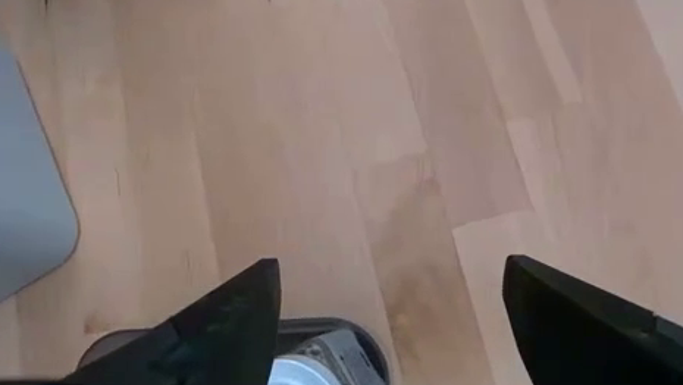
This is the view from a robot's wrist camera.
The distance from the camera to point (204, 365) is 64 mm.
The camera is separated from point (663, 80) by 270 mm.
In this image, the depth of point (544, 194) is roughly 269 mm.
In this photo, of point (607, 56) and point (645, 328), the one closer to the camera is point (645, 328).
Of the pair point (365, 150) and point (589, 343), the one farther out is point (365, 150).
